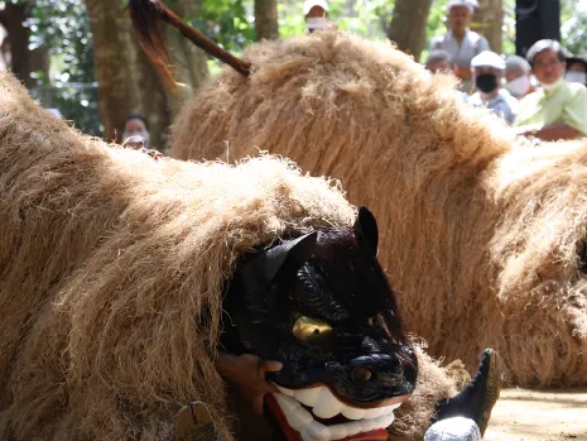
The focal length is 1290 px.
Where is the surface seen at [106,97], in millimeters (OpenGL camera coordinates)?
(-1561, 1023, -10763)

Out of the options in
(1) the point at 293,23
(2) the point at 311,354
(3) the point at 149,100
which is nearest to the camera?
(2) the point at 311,354

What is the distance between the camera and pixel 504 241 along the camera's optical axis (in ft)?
20.5

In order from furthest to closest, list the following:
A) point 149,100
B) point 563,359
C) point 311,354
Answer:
point 149,100 > point 563,359 > point 311,354

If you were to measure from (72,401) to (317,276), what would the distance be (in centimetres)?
92

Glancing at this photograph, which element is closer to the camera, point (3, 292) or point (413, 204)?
point (3, 292)

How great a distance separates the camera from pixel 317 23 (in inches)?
369

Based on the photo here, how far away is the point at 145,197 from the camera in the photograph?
15.4ft

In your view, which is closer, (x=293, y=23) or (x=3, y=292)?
(x=3, y=292)

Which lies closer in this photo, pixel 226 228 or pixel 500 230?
pixel 226 228

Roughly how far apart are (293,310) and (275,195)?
455 mm

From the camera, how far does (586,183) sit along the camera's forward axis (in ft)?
20.5

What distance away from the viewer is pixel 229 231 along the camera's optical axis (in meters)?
4.36

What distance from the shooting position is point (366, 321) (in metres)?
4.38

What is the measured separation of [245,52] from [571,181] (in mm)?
1883

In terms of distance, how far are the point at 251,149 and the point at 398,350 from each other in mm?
2218

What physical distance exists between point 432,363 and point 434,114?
1.82 m

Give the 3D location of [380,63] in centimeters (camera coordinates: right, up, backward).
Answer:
(45, 80, -658)

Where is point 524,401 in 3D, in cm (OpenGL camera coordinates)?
(105, -82, -581)

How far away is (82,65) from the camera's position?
16457 mm

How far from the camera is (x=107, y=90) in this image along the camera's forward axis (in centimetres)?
1074

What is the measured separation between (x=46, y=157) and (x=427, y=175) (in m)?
2.20

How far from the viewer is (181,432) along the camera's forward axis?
396cm
